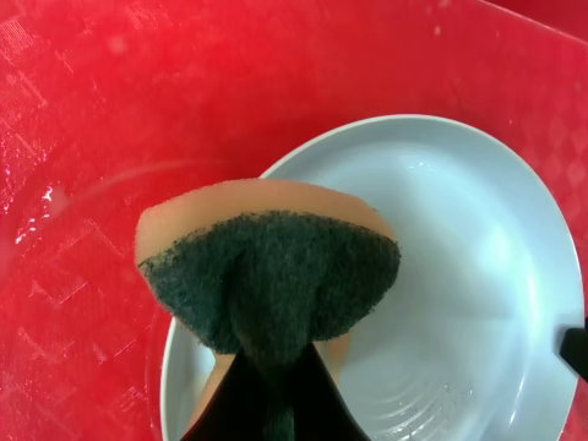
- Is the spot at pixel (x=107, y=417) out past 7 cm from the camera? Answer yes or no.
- Yes.
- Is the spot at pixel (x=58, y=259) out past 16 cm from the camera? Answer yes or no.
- No.
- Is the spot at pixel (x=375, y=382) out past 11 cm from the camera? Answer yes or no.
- Yes.
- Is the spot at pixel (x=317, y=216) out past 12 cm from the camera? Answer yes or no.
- No.
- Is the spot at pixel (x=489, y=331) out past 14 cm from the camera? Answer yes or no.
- Yes.
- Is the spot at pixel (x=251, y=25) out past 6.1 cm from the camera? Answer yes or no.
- Yes.
